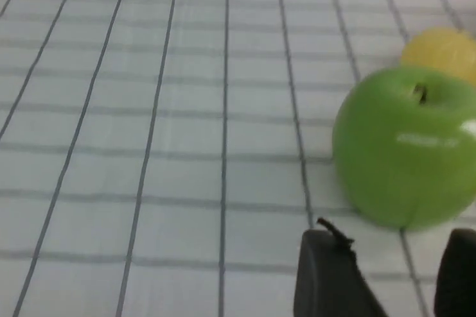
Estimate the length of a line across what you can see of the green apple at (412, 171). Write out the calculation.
Real size ≈ 8.2 cm
Edge pixels: (410, 228), (417, 67)
Apparent size = sqrt((417 - 410)^2 + (228 - 67)^2) = 161 px
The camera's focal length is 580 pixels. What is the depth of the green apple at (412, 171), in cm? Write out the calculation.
Distance = focal length * real size / apparent size = 580 * 8.2 / 161 = 29.5 cm
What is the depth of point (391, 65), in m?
0.430
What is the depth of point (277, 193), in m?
0.329
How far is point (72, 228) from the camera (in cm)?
30.8
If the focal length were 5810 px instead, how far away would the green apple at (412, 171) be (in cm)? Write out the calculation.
Distance = focal length * real size / apparent size = 5810 * 8.2 / 161 = 295.9 cm
